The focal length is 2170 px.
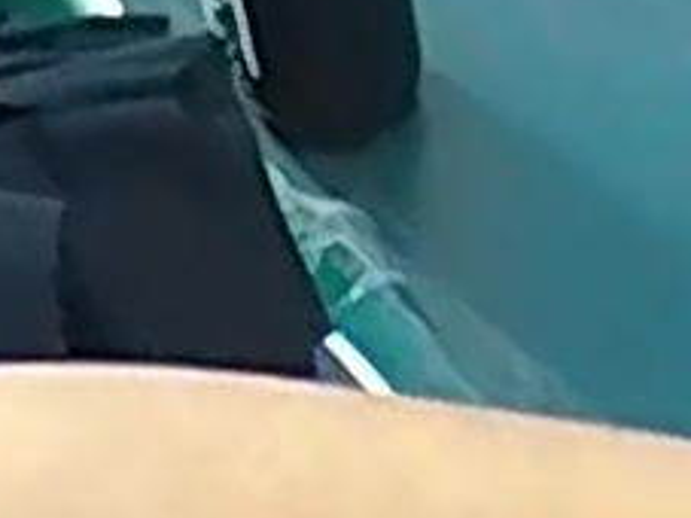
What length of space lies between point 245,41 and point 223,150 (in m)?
0.200

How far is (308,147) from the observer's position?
68.9 cm

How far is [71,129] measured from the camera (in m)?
0.453

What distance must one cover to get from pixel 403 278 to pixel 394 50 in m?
0.085

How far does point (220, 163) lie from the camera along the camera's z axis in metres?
0.466

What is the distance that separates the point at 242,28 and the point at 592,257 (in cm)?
13.2

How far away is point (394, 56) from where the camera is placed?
26.87 inches

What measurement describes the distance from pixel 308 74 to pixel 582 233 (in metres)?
0.101

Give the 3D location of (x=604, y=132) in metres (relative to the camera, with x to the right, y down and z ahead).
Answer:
(0.084, -0.041, 0.701)

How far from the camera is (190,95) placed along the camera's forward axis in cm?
45.9

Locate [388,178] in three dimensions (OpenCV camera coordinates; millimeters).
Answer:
(14, -26, 697)

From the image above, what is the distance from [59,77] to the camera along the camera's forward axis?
472mm

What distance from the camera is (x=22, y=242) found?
1.414 ft

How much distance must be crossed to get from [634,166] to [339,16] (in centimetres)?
10.9

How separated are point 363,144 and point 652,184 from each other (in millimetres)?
93

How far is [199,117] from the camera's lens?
46.1 centimetres

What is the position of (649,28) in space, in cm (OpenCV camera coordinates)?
(10.0, -7.6, 71.5)

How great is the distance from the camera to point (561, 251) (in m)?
0.689
